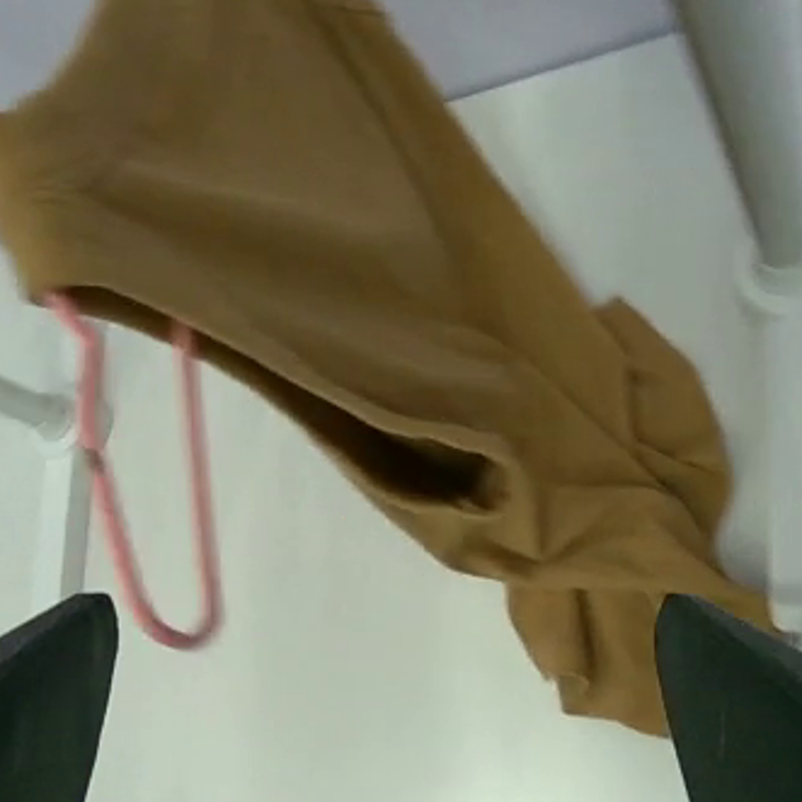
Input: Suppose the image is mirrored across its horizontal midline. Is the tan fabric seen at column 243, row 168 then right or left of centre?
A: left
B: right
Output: A
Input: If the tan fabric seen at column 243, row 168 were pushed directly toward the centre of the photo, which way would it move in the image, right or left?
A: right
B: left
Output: A
